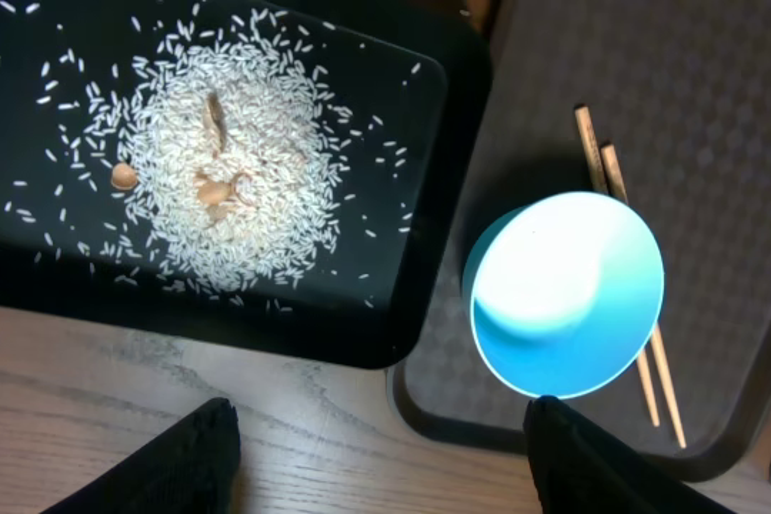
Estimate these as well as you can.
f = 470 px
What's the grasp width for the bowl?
I'd estimate 11.7 cm.
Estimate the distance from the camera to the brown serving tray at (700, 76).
The camera is 30.2 cm from the brown serving tray at (700, 76).
